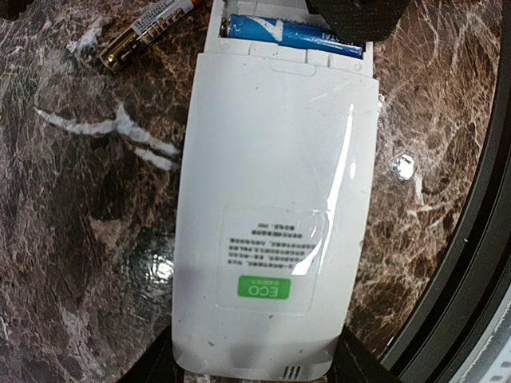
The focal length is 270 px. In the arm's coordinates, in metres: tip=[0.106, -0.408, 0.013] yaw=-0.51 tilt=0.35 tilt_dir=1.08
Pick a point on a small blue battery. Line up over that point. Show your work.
Small blue battery: pixel (291, 35)
Spot straight below the gripper: (255, 337)
Offset right in the image ~ 0.012 m
Offset up in the image ~ 0.102 m
Image right, in the arm's axes = (cos(yaw), sin(yaw)) = (cos(-0.51), sin(-0.51)) = (0.873, -0.488)
Image up, in the arm's axes = (-sin(yaw), cos(yaw)) = (0.488, 0.873)
Move = offset right * image right + offset up * image up = 0.012 * (0.873, -0.488) + 0.102 * (0.488, 0.873) = (0.060, 0.083) m
New position = tip + move = (0.106, -0.408) + (0.060, 0.083) = (0.166, -0.325) m
Distance to move = sqrt(0.060**2 + 0.083**2) = 0.102 m
Lined up before the move (within 0.02 m)? 0.102 >= 0.02, so no
